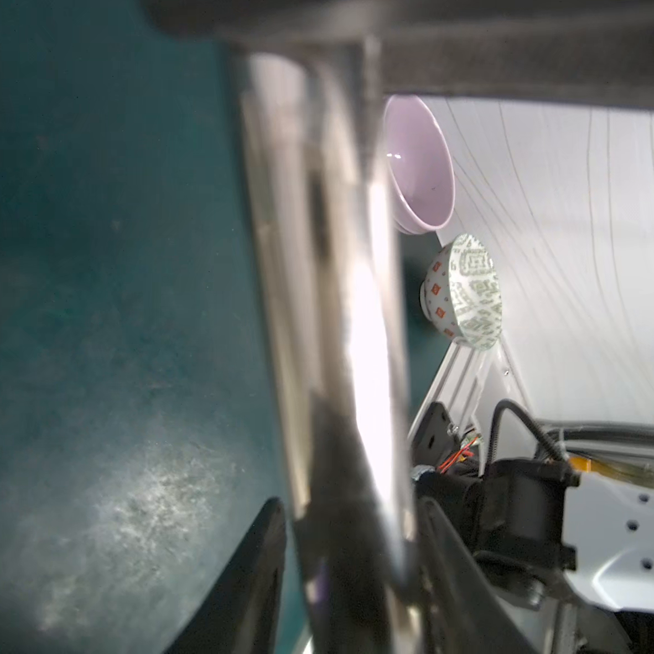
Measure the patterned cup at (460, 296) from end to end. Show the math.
Physical size: about 9.9 cm
Endpoints: (450, 242), (469, 345)
Size in pixels = sqrt((469 - 450)^2 + (345 - 242)^2) = 105 px
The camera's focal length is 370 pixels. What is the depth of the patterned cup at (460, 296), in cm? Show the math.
Depth = focal length * physical size / size in pixels = 370 * 9.9 / 105 = 34.9 cm
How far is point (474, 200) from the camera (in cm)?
46.9
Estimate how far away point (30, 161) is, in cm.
17.2
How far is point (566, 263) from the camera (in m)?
0.455
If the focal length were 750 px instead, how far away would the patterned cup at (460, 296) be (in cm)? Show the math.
Depth = focal length * physical size / size in pixels = 750 * 9.9 / 105 = 70.7 cm
